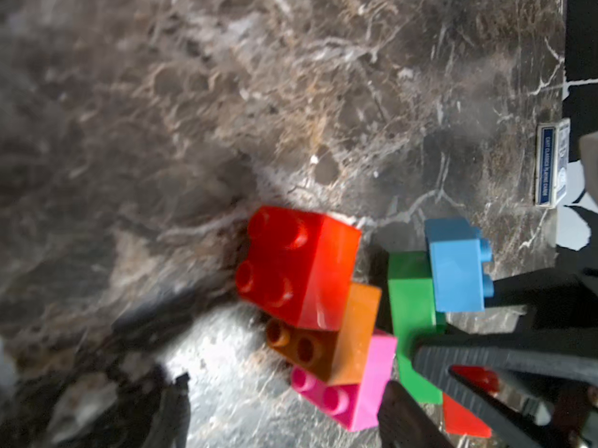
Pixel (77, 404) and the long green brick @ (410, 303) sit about 13.2 cm from each other.
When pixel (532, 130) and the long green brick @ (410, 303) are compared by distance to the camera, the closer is the long green brick @ (410, 303).
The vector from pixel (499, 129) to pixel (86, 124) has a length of 32.6 cm.
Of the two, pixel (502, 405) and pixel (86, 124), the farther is pixel (502, 405).
